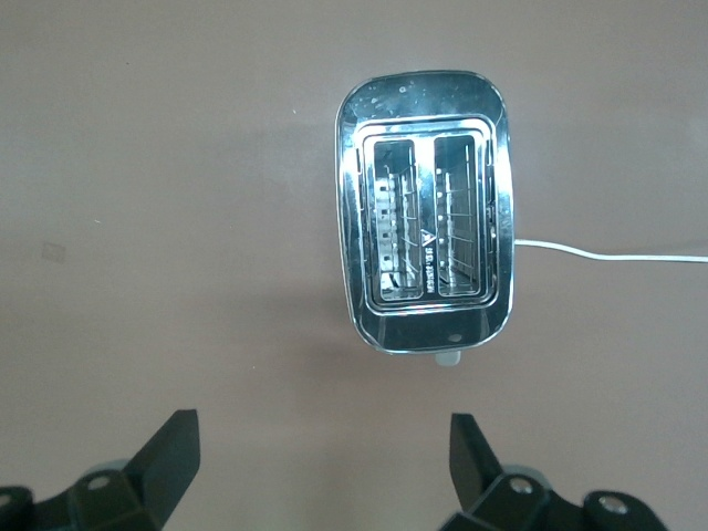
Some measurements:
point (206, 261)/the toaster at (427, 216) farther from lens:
Point (206, 261).
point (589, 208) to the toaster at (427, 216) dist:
30.3 cm.
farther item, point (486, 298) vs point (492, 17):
Point (492, 17).
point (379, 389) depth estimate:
59.0 cm.
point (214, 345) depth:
57.9 cm.
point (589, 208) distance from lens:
55.8 cm.
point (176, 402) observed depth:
59.0 cm.
